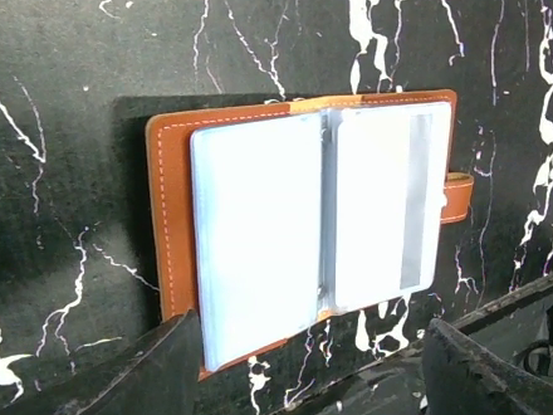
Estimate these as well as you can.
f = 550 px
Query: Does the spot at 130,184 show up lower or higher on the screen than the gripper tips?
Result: higher
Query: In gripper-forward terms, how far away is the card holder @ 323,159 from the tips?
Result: 94 mm
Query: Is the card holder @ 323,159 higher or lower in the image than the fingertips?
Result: higher
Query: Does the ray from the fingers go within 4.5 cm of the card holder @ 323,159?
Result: yes
